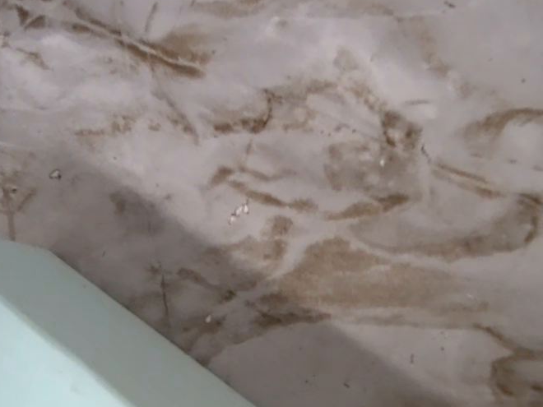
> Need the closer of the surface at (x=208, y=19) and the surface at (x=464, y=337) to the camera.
surface at (x=464, y=337)
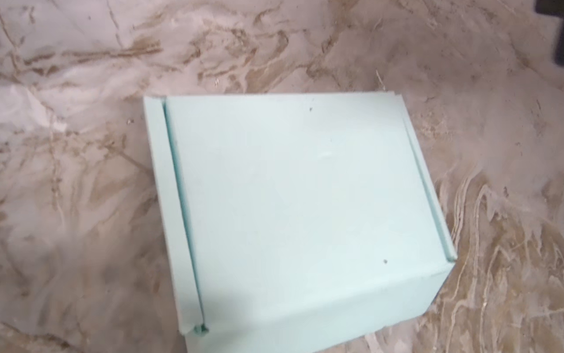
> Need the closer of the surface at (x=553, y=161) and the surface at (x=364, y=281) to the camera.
surface at (x=364, y=281)
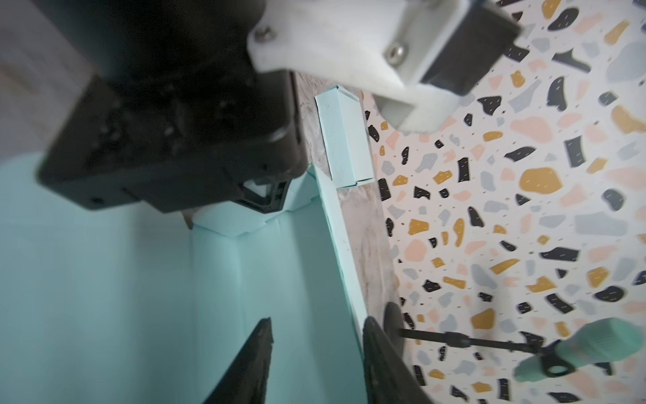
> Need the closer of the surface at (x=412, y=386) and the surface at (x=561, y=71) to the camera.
surface at (x=412, y=386)
